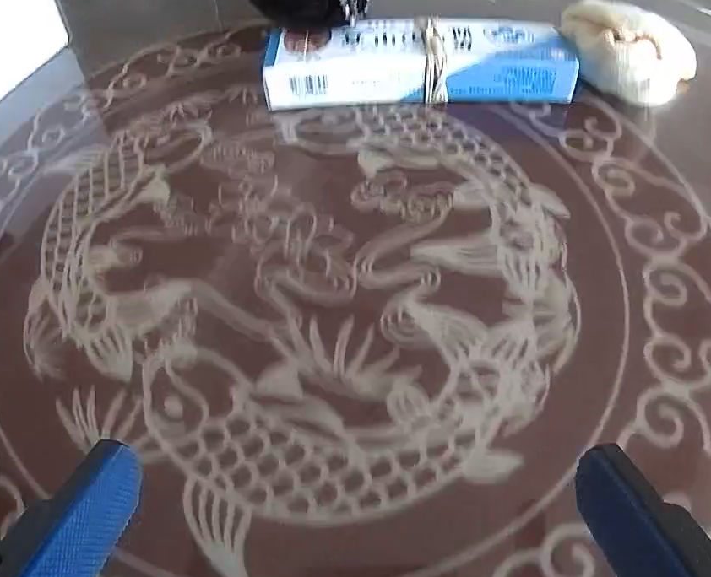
(1) Give the depth of the spot at pixel 608,127 relative to the camera. (in cm) A rough figure will do. Number only.
Solution: 21
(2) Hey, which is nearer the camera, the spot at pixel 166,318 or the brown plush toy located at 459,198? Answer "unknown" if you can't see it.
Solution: unknown
(3) Do you see a blue-and-white rectangular carton anywhere? (yes/no)
Solution: yes
(4) What is the direct line distance between the spot at pixel 54,380 and the spot at pixel 447,331, in cm? A rough figure will do. Number only.
Solution: 13
